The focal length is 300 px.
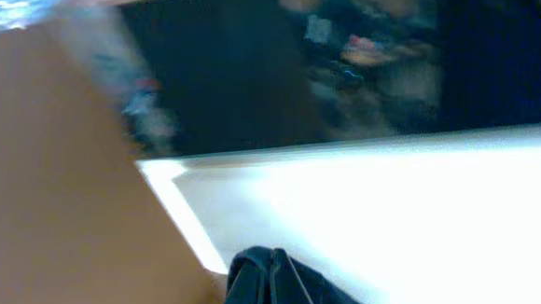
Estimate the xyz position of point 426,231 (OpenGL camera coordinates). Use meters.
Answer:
(0.240, -0.123, -0.461)

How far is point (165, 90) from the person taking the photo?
2.959ft

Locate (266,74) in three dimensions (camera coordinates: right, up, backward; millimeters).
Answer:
(-12, 216, -845)

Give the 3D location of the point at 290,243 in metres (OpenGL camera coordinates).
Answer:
(0.043, -0.197, -0.645)

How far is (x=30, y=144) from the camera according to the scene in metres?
0.547

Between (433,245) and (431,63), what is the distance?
1.196ft

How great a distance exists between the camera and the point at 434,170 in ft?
1.324

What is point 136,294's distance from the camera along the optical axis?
2.232 ft

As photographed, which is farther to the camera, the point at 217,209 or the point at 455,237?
the point at 217,209

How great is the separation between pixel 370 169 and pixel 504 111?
13.12 inches

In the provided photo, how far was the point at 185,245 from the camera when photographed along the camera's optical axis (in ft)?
2.645

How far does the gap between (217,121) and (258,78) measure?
0.175m

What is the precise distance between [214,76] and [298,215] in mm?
496

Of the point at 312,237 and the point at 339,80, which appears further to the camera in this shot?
the point at 339,80

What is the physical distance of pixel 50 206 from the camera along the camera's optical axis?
0.563 m

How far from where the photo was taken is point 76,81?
62.4cm

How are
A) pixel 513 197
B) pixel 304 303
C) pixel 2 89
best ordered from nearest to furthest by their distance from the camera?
pixel 304 303 → pixel 513 197 → pixel 2 89

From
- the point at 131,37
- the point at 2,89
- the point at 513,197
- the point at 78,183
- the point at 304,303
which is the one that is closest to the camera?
the point at 304,303

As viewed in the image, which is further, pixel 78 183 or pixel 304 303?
pixel 78 183

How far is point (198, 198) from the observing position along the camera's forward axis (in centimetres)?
73.0

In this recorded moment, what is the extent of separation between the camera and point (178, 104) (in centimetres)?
91.2

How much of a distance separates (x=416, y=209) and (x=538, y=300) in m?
0.214

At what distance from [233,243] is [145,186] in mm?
258
